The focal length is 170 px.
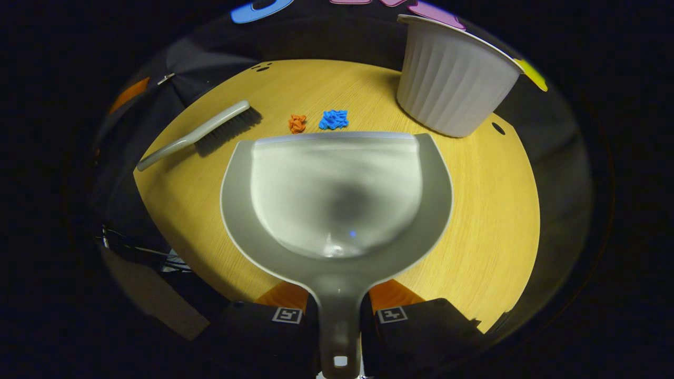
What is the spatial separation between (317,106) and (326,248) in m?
0.28

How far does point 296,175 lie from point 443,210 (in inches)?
5.75

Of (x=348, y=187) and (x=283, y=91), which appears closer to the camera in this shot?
(x=348, y=187)

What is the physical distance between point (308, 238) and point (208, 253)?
0.16 meters

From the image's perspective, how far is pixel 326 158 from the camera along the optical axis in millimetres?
175

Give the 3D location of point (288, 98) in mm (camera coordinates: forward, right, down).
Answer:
(297, -106, -233)

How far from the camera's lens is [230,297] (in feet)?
0.48

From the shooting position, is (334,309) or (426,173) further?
(426,173)

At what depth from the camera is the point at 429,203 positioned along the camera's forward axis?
0.458ft

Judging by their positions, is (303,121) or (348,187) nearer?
(348,187)

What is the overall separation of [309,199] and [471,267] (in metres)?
0.24

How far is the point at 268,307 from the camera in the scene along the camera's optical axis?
6.5 cm

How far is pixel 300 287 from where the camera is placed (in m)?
0.10

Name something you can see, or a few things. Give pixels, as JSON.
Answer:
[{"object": "yellow wood-grain desktop", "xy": [485, 211]}]

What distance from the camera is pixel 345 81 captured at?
32.5cm

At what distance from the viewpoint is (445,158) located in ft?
0.75

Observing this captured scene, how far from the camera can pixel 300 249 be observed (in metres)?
0.15

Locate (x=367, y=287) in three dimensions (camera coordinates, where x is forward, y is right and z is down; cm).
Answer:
(9.4, 1.9, 7.0)
